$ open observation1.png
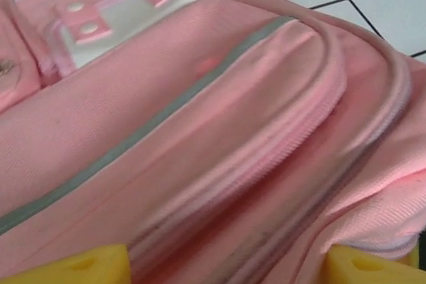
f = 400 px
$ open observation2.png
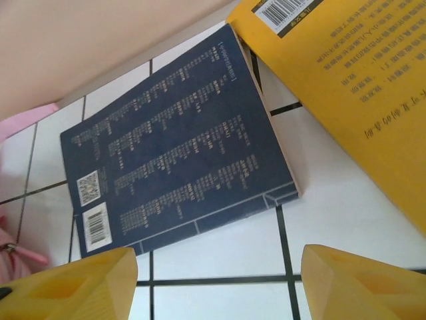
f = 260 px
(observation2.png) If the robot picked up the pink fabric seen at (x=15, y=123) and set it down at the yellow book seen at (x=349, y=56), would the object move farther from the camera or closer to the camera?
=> Closer.
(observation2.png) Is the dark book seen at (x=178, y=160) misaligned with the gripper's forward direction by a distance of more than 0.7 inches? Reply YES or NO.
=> YES.
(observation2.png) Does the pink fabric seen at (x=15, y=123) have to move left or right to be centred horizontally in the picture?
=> Right.
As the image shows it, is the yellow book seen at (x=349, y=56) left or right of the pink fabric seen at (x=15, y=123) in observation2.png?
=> Right.
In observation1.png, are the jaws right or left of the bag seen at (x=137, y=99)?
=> Right.
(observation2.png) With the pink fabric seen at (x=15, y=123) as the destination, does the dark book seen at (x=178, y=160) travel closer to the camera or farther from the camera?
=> Farther.
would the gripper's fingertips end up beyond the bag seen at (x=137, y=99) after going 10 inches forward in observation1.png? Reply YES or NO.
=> YES.
